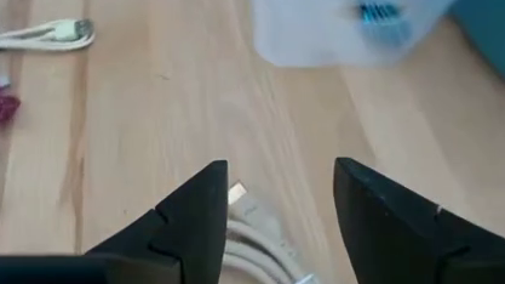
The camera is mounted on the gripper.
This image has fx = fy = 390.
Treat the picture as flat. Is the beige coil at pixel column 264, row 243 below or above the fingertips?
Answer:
below
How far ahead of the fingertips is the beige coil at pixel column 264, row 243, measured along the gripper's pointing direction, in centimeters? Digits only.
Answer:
9.0
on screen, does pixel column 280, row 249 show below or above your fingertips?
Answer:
below
